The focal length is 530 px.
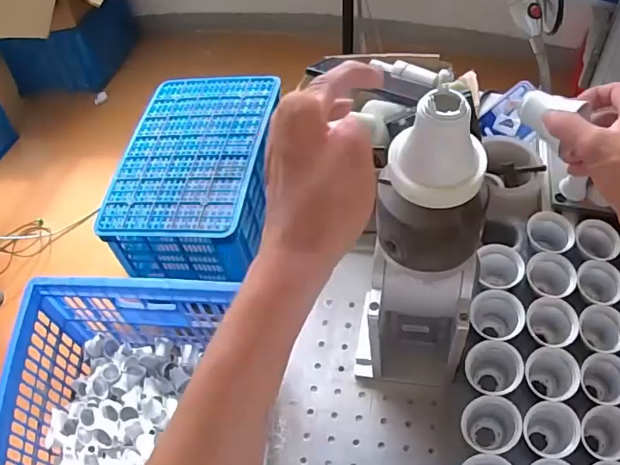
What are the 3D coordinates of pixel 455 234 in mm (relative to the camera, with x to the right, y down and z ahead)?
(97, 1, 345)

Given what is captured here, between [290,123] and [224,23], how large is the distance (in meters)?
2.407

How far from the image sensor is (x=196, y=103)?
159.1 centimetres

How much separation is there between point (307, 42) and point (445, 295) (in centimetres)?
213.6

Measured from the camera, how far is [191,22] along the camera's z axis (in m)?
2.489

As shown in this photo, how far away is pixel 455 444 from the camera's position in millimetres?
467

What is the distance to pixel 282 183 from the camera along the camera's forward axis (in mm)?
262

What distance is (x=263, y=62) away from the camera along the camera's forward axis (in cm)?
249.1

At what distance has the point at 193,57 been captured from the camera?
250.9cm

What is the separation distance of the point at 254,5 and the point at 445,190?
2.263 m

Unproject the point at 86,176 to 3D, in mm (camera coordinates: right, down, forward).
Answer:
(-929, -243, 2019)

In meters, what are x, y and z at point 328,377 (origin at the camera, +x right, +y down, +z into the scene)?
(0.016, 0.146, 0.528)

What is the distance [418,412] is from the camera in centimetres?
49.2

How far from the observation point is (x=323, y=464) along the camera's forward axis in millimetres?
475

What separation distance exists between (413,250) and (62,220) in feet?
6.056

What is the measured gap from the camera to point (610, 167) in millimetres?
316
